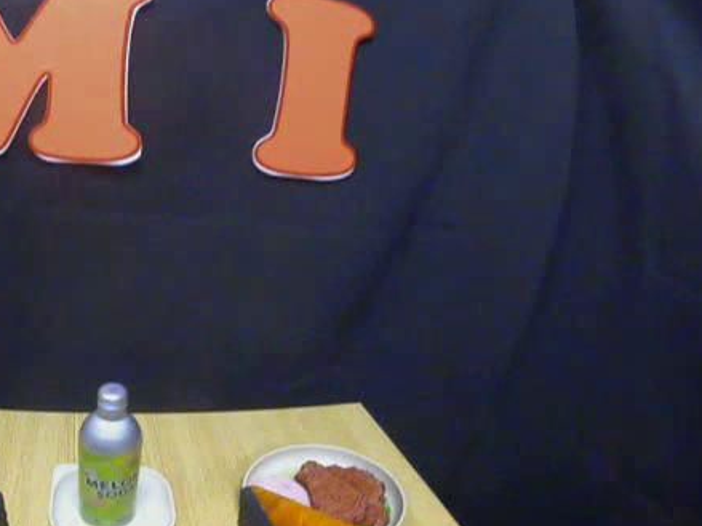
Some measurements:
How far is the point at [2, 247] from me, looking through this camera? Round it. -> 62 cm
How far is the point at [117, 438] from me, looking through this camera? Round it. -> 42 cm
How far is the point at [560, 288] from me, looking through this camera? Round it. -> 94 cm
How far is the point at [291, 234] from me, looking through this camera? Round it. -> 79 cm
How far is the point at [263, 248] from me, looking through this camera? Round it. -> 78 cm
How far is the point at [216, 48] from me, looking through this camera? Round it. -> 63 cm
